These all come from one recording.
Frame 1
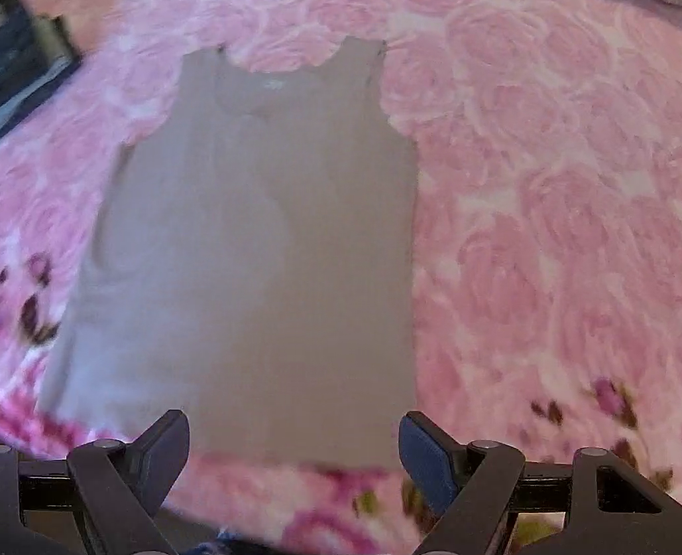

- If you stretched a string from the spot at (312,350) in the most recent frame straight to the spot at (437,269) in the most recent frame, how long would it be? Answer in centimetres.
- ~13.7 cm
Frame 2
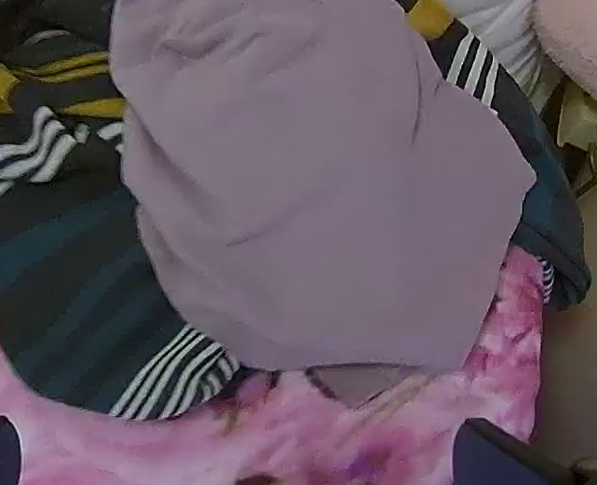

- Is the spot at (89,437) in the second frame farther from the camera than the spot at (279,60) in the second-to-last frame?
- no
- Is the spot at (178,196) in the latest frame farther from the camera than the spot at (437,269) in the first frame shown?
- no
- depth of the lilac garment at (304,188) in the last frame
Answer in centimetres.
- ~37.8 cm
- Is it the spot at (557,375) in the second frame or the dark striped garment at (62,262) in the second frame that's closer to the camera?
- the dark striped garment at (62,262) in the second frame
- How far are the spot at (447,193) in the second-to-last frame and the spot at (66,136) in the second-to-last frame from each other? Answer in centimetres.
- ~50.4 cm
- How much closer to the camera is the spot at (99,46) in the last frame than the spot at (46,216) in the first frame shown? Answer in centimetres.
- 7.6 cm
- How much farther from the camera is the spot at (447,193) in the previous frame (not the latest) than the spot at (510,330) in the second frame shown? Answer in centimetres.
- 7.0 cm
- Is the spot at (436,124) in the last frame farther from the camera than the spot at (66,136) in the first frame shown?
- no
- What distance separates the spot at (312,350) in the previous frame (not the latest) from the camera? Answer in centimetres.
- ~43.0 cm
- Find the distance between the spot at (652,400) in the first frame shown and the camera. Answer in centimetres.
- ~38.3 cm
